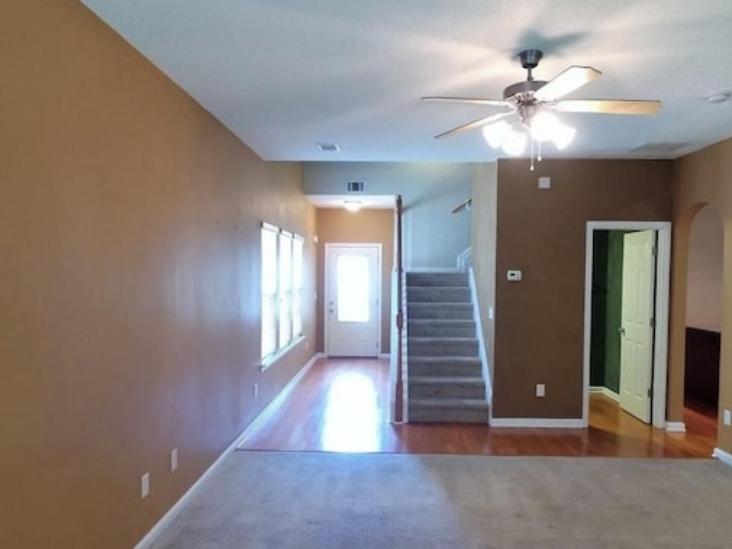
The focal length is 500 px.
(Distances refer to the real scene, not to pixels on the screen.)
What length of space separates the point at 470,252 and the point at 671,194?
2.64 metres

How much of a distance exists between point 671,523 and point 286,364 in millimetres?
4374

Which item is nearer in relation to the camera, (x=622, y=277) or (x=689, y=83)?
(x=689, y=83)

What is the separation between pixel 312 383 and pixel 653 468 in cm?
419

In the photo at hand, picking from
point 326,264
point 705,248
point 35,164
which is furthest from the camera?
point 326,264

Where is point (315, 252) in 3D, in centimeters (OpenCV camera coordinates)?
(-87, -37, 863)

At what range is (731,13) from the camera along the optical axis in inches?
82.0

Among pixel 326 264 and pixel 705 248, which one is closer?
pixel 705 248

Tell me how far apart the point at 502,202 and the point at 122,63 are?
3.56 metres

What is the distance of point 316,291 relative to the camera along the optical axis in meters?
8.79

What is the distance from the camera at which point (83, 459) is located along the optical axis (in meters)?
2.15

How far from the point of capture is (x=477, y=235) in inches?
236

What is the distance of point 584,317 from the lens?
4.90 metres

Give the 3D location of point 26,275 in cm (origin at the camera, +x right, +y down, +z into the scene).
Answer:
(-120, 1, 180)

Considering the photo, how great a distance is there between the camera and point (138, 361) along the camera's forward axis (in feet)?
8.53

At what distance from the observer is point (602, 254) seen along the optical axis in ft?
21.4

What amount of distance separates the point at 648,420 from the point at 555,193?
8.14 feet

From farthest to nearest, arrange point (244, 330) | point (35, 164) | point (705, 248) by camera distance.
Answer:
point (705, 248) > point (244, 330) > point (35, 164)

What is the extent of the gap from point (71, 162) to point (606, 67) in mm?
2625

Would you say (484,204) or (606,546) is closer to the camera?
(606,546)

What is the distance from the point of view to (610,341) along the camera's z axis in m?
6.29

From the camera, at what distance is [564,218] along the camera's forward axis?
491 cm

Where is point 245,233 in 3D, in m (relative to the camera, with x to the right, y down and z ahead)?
(-1.06, -0.36, 4.47)
